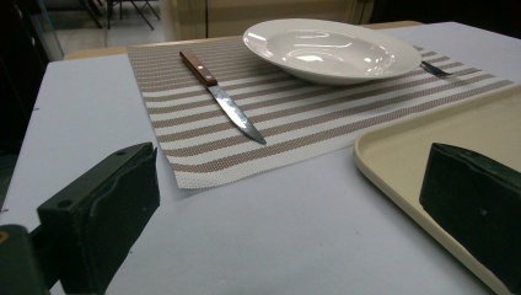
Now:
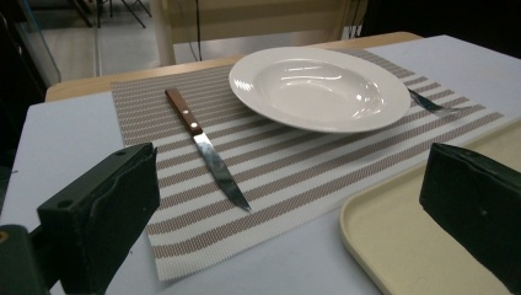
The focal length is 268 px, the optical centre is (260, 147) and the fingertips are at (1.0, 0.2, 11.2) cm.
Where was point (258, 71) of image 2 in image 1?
[270, 37]
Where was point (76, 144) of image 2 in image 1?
[94, 91]
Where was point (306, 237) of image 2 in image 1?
[321, 166]
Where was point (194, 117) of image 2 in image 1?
[209, 71]
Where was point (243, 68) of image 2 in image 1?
[255, 32]
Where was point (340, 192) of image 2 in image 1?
[354, 134]
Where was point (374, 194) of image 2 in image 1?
[387, 133]
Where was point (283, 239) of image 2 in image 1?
[298, 166]
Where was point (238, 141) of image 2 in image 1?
[252, 93]
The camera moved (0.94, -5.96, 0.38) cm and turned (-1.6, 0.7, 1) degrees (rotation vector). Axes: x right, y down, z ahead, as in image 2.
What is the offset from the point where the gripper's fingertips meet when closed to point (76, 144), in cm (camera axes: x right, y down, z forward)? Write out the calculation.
Match in image 1: (94, 91)
Lens distortion: small
With the camera's turn undone = (94, 91) rotated by (1.6, -0.7, -1) degrees = (87, 86)
Parallax in y = 86 − 144 = -58 px
Pixels from centre = 86 − 147 = -61 px
Depth = (focal length × move down − pixels from centre × move ahead) / parallax = (268 × (-5.96) − (-61) × 0.38) / (-58) = (-1597.28 − (-23.18)) / (-58) = -1574.1 / (-58) = 27.1 cm
Right of the camera ≈ -18.8 cm
Down from the camera ≈ -0.3 cm
From the fingertips = (right, down, depth) − fingertips = (-18.8, -0.3, 27.1) − (1.0, 0.2, 11.2) = (-19.8, -0.5, 15.9) cm
Between the fingers? no
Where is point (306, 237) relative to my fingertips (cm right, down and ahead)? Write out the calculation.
Match in image 1: (321, 166)
Lens distortion: small
With the camera's turn undone = (321, 166) rotated by (1.6, -0.7, -1) degrees = (318, 157)
Parallax in y = 157 − 237 = -80 px
Pixels from centre = 157 − 147 = 10 px
Depth = (focal length × move down − pixels from centre × move ahead) / parallax = (268 × (-5.96) − 10 × 0.38) / (-80) = (-1597.28 − 3.8) / (-80) = -1601.08 / (-80) = 20.0 cm
Right of the camera = (x − centre x) × depth / focal length = (306 − 260) × 20.0 / 268 = 3.4 cm
Down from the camera = (y − centre y) × depth / focal length = (237 − 147) × 20.0 / 268 = 6.7 cm
From the fingertips = (right, down, depth) − fingertips = (3.4, 6.7, 20.0) − (1.0, 0.2, 11.2) = (2.4, 6.5, 8.8) cm
Between the fingers? no
